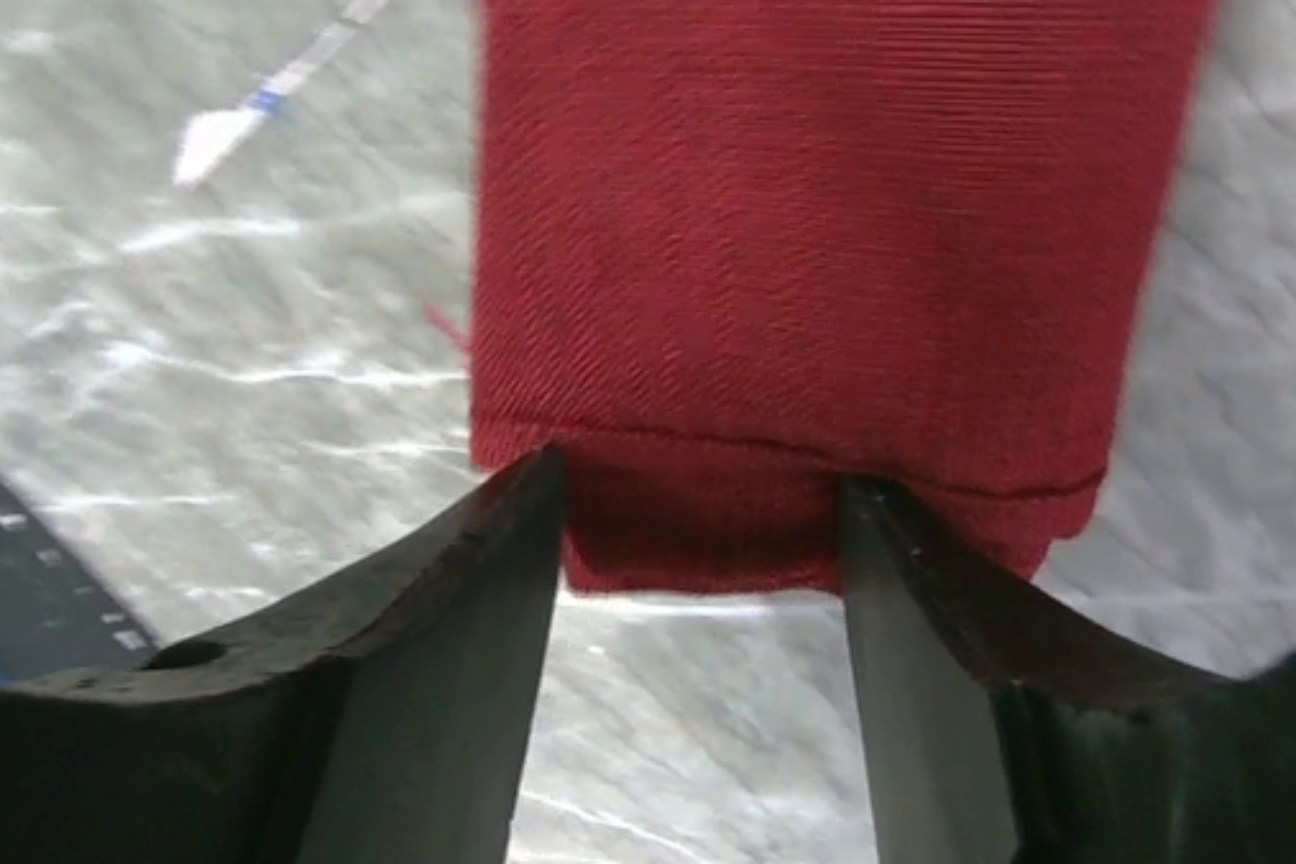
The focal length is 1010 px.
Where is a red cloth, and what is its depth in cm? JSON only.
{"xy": [847, 16], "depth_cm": 10.9}
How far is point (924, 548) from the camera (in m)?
0.105
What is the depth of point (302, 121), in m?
0.157
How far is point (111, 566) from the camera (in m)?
0.227
